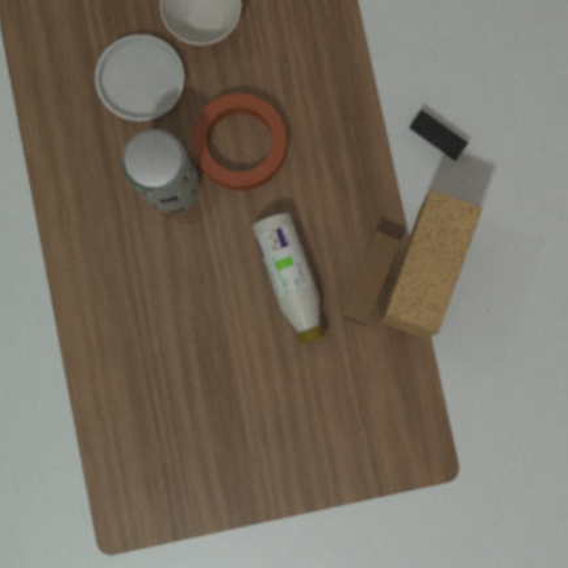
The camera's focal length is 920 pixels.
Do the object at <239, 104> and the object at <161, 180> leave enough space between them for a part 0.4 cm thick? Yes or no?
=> Yes.
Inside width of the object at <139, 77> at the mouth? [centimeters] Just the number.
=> 9.6
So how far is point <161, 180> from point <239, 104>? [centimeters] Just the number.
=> 16.6
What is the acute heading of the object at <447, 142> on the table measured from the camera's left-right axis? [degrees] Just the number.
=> 36
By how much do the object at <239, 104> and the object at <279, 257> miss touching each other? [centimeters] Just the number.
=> 4.7
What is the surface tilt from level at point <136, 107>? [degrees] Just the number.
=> 0
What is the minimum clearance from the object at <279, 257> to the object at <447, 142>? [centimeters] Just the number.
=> 17.7
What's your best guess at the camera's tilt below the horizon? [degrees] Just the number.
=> 83
